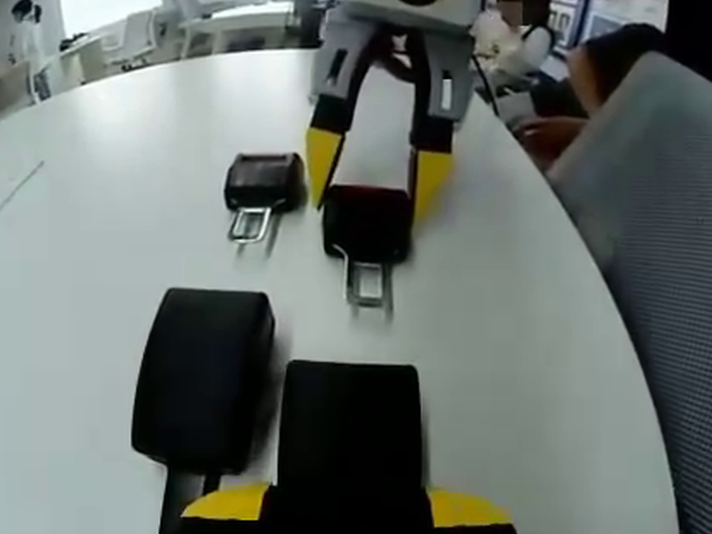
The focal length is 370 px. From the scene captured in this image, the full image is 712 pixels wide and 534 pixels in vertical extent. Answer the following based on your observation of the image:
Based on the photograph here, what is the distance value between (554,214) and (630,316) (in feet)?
0.343

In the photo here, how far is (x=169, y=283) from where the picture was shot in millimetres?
194

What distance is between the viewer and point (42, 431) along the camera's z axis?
121mm

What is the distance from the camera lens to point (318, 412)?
11.1 cm

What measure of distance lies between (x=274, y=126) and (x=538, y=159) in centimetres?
63.8

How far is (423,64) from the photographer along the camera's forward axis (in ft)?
0.678

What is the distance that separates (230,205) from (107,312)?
0.347 feet

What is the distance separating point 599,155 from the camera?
0.848 feet

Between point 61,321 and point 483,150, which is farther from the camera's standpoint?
point 483,150

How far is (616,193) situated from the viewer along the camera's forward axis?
0.787 feet

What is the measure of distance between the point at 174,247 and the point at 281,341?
10.4cm

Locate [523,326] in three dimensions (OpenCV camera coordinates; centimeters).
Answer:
(9.4, 3.1, 18.9)

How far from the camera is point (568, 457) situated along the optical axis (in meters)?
0.135

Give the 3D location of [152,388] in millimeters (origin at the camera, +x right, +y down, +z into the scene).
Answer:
(-79, 45, 121)

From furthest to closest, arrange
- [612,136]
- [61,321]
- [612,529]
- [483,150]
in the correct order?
1. [483,150]
2. [612,136]
3. [61,321]
4. [612,529]

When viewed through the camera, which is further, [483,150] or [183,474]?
[483,150]

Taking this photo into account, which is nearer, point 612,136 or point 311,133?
point 311,133

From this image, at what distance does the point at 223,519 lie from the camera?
73 mm

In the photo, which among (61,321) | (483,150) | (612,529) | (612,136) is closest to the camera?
(612,529)

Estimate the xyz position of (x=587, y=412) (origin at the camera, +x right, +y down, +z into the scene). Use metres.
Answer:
(0.122, 0.071, 0.152)

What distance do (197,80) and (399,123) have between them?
346 millimetres

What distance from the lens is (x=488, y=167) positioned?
1.018 feet

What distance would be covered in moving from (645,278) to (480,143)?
0.690ft
